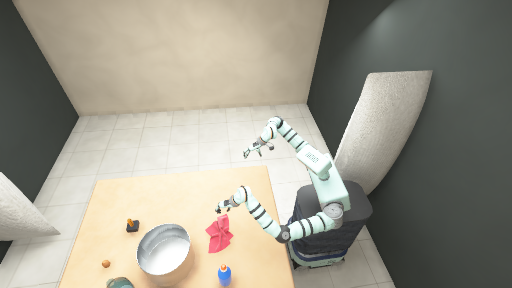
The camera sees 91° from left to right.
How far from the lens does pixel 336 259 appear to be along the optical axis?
78.70 inches

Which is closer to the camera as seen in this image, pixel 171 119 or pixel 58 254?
pixel 58 254

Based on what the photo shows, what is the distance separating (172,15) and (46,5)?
117.6 centimetres

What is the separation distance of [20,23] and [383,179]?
12.110 feet

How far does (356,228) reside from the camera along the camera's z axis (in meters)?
1.754

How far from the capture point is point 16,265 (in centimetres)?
204.8

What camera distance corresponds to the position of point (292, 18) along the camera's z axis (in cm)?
289.1

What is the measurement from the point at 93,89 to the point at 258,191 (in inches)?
105.60

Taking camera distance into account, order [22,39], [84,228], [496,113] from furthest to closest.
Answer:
[22,39] > [84,228] > [496,113]

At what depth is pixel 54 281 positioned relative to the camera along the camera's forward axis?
1.977 m

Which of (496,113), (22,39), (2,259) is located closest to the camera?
(496,113)

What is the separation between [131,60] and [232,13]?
1.300 m

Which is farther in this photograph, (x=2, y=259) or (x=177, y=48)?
(x=177, y=48)

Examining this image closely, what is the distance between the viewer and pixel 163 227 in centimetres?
136.6

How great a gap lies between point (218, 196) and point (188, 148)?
1510mm

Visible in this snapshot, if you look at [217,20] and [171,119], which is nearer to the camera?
[217,20]

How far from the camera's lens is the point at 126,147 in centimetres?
301.7

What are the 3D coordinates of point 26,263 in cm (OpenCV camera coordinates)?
(-187.9, 97.8, 206.2)

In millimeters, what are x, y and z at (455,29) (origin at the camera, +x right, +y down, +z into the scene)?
(1085, -622, 1369)

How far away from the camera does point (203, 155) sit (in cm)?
297.5

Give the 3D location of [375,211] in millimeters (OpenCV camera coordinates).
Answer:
(1063, 600, 2241)

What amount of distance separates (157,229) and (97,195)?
598mm

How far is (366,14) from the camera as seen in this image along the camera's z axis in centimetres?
214.7
